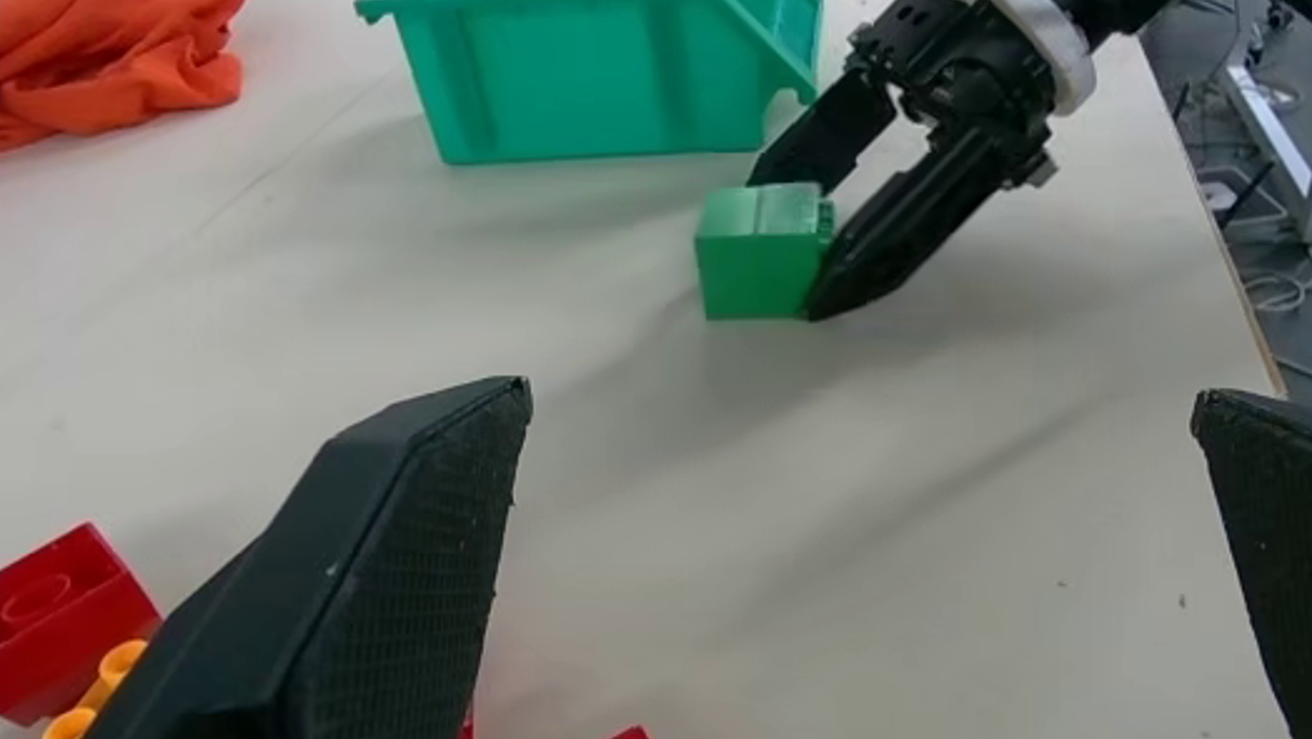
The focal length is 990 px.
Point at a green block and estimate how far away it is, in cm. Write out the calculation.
Pixel: (757, 249)
Edge pixels: (766, 186), (766, 319)
Apparent size = 319 - 186 = 133 px
Actual size: about 4.3 cm
Distance = focal length * actual size / apparent size = 990 * 4.3 / 133 = 32.0 cm
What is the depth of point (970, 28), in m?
0.303
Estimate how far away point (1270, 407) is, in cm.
9.3
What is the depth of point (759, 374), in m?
0.295
